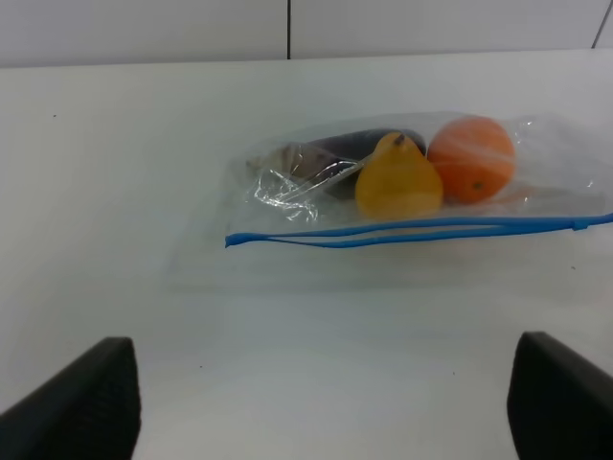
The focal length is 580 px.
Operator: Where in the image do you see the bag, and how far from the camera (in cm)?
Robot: (536, 205), 54.9 centimetres
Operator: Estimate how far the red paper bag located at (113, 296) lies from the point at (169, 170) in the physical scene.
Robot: can't see any red paper bag
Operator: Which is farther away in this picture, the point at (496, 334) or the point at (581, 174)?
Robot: the point at (581, 174)
